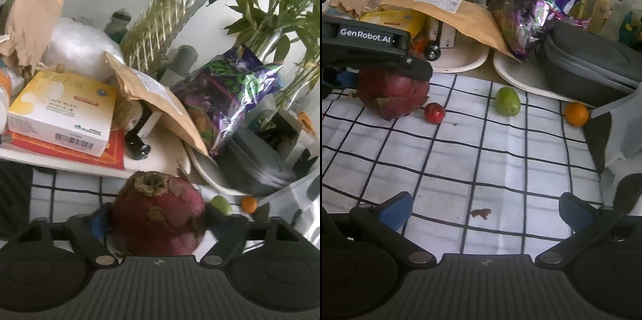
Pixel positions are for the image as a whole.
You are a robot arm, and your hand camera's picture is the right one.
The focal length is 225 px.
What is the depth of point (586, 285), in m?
0.042
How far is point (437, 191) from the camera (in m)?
0.180
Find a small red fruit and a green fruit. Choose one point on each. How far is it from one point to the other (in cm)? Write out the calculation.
Small red fruit: at (434, 112), depth: about 21.7 cm
Green fruit: at (507, 101), depth: about 23.7 cm
Difference across the image: about 7.6 cm
Depth difference = 23.7 - 21.7 = 2.0 cm
Distance = sqrt(difference across the image^2 + depth difference^2) = sqrt(7.6^2 + 2.0^2) = 7.9 cm
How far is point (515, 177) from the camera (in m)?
0.200
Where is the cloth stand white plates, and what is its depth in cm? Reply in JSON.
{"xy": [519, 78], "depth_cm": 27.4}
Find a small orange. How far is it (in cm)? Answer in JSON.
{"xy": [576, 114], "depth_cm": 24.7}
